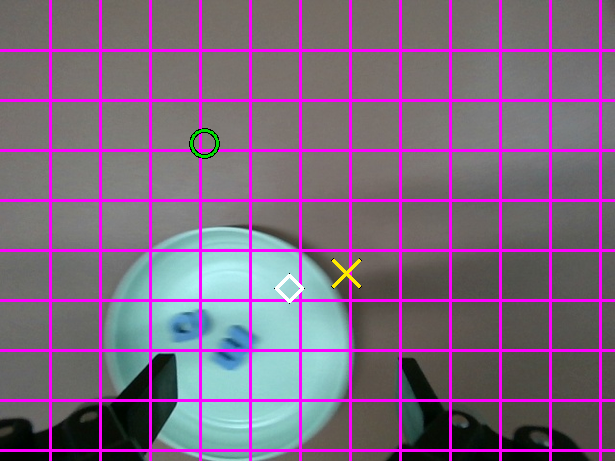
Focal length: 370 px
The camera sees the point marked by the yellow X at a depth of 32 centimetres.
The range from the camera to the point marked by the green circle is 31 centimetres.
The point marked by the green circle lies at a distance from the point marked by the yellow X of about 16 centimetres.
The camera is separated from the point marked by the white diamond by 31 centimetres.
